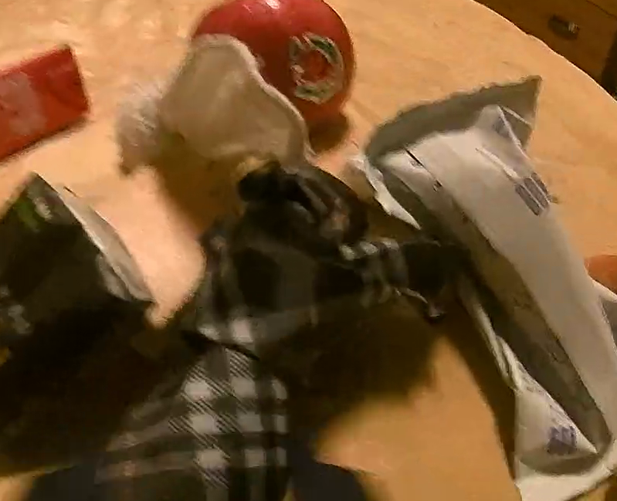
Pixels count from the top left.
Find the torn white mailer and give the pixel.
column 518, row 258
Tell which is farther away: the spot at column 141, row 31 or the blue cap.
No blue cap visible
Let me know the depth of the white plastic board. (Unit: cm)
Can't see any white plastic board
Need depth of the red round tin from the camera. (Unit: cm)
18.4 cm
